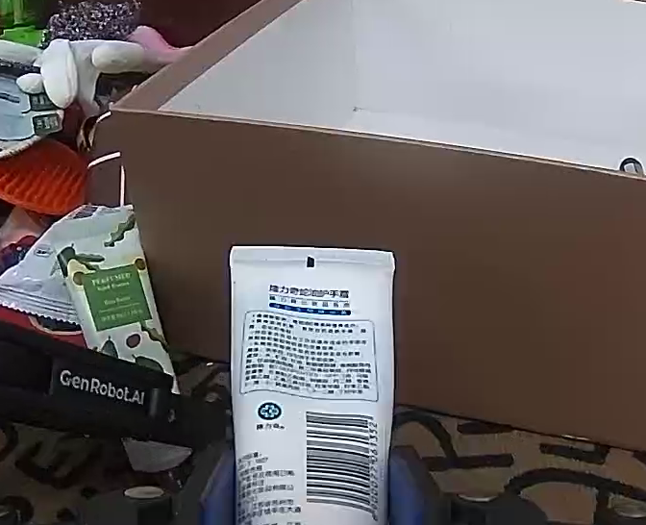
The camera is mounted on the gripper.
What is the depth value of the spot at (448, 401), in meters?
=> approx. 0.28 meters
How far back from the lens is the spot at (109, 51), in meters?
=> approx. 0.41 meters
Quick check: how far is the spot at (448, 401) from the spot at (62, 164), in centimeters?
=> approx. 27 centimeters
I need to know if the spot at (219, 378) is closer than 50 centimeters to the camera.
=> yep
